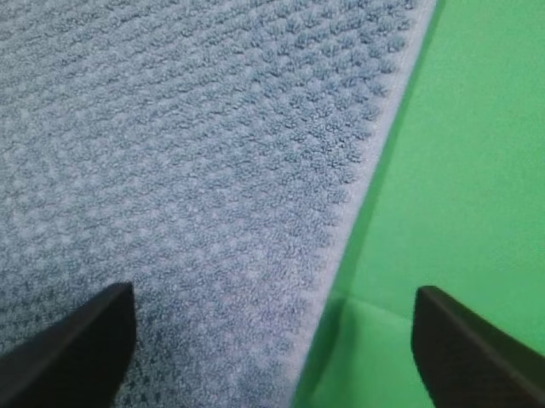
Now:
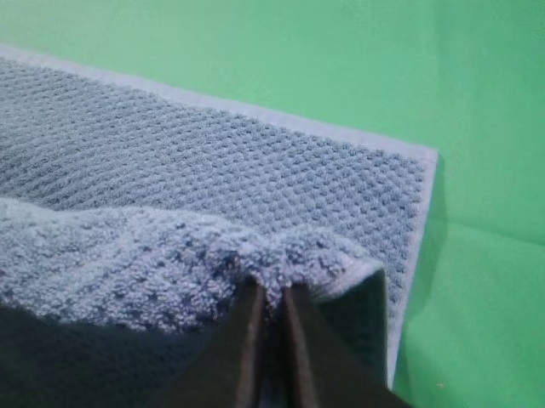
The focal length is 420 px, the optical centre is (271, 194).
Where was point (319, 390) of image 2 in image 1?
on the gripper
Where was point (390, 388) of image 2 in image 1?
on the gripper
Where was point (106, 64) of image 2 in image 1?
out of view
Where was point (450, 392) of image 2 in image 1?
out of view
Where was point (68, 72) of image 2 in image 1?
out of view
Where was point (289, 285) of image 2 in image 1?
moved
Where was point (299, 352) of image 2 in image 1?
on the gripper
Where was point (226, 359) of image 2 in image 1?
on the gripper
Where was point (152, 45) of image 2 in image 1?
out of view
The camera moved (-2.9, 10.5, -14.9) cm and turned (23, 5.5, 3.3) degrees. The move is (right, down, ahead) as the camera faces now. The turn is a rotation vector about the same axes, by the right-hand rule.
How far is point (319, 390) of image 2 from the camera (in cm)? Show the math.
Match in image 1: it moves with the camera, so can't triangulate
Depth by eye ≈ 7.3 cm
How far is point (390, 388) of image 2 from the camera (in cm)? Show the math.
Match in image 1: it moves with the camera, so can't triangulate
Depth by eye ≈ 7.2 cm
